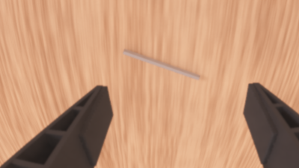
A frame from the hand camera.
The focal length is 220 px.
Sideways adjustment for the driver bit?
left by 1.1 centimeters
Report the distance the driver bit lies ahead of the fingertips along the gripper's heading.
6.4 centimeters
